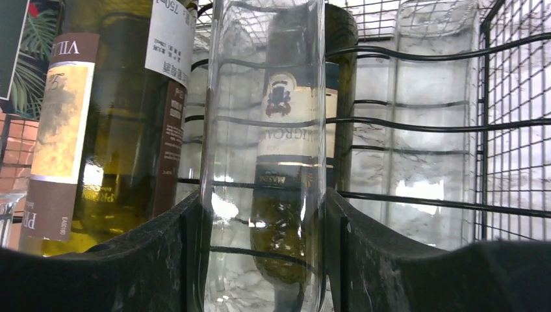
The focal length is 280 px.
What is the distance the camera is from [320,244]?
122 millimetres

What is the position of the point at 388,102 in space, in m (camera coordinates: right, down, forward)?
(0.104, -0.051, 0.260)

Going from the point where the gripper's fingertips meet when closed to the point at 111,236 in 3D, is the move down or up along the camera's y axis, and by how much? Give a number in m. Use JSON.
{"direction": "down", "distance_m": 0.019}

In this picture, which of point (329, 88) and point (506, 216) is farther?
point (506, 216)

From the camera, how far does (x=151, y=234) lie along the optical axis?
84mm

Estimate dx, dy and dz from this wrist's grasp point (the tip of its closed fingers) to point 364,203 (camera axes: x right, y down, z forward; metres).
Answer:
(0.085, 0.023, 0.109)

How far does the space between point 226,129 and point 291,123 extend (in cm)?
2.9

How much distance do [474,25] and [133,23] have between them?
27.2 cm

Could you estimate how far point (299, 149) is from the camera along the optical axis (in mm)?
123

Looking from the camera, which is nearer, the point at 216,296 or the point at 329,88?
the point at 216,296

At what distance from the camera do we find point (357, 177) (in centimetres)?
26.2

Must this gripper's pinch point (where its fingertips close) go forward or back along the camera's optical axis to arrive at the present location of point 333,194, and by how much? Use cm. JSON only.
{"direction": "back", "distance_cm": 2.1}

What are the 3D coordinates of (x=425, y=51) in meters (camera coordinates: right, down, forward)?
(0.135, -0.097, 0.255)

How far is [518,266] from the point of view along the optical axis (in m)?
0.032

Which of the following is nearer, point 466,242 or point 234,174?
point 234,174

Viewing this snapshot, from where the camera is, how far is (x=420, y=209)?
24.4 cm

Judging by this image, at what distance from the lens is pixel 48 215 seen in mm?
129

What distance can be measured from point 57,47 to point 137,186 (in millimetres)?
82

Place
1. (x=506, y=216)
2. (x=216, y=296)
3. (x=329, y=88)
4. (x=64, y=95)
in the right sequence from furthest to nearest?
(x=506, y=216)
(x=329, y=88)
(x=64, y=95)
(x=216, y=296)

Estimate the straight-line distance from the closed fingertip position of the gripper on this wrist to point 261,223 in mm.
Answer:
34

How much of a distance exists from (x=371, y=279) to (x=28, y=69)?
20.9 centimetres

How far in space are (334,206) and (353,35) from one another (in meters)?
0.160

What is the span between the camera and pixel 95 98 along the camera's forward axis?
13.5 centimetres

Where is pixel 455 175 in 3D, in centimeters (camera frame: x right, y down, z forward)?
(15.2, 1.5, 23.9)

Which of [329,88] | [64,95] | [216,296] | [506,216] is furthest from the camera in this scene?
[506,216]

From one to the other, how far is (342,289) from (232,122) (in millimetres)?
79

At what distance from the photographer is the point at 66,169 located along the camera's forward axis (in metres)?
0.130
